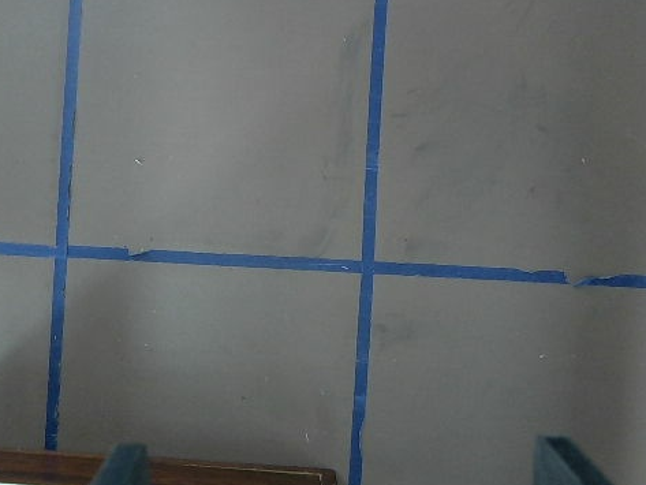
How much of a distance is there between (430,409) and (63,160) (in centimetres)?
34.8

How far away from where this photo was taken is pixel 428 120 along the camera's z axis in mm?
493

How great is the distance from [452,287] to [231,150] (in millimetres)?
202

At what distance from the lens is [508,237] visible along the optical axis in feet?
1.632

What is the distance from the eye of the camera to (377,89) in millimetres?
491

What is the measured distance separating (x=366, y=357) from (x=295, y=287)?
7.7cm

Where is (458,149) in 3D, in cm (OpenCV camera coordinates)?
(10.4, -7.2, 49.4)

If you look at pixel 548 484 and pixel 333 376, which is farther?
pixel 333 376

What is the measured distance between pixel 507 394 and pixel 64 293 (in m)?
0.356

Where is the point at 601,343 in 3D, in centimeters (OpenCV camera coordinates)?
(21.4, 7.8, 50.2)

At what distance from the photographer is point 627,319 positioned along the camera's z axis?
501 millimetres

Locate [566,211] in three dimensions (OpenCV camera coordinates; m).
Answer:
(0.186, -0.024, 0.497)

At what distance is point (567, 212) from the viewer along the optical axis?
1.631 feet

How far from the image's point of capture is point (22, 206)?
49.2cm

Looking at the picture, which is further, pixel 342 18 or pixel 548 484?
pixel 342 18

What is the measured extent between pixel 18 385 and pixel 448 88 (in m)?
0.413

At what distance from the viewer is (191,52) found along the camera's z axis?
19.21 inches

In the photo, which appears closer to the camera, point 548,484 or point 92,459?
point 548,484

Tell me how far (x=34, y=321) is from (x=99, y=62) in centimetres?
21.2

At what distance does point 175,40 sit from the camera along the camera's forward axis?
1.600 feet

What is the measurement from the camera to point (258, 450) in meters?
0.501
